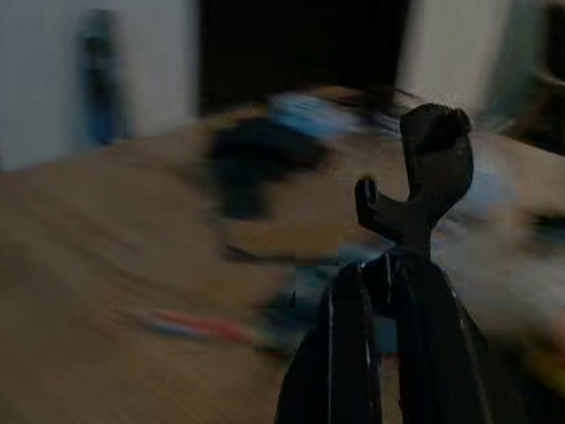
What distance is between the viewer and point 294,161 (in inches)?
18.06

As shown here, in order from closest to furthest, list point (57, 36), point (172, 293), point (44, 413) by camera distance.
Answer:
point (44, 413), point (172, 293), point (57, 36)

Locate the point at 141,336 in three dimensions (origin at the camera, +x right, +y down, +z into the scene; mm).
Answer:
(-71, 63, 294)

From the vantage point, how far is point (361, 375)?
0.075m

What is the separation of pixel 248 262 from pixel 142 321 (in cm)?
8.0

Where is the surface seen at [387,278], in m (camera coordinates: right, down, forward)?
(0.021, 0.013, 0.107)

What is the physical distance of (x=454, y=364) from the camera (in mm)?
73

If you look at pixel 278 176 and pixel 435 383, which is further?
pixel 278 176

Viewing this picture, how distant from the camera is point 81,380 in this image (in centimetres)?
26.6

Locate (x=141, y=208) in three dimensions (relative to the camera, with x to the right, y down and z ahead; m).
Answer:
(-0.100, -0.003, 0.411)

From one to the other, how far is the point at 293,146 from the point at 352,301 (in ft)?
1.172

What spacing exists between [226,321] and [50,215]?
0.166 metres

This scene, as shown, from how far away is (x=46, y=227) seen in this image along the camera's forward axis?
1.254 feet

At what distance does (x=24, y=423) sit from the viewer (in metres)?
0.244

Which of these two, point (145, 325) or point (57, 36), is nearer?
point (145, 325)

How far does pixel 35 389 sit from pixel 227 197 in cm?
20.2

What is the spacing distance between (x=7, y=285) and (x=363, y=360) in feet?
0.980

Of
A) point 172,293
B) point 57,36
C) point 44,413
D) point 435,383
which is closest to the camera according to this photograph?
point 435,383

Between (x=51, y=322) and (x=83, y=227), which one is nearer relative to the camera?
(x=51, y=322)

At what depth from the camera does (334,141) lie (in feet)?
1.833

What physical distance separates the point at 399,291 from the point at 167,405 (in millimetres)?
190

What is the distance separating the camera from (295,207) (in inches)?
16.83

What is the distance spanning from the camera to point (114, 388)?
26.2 cm
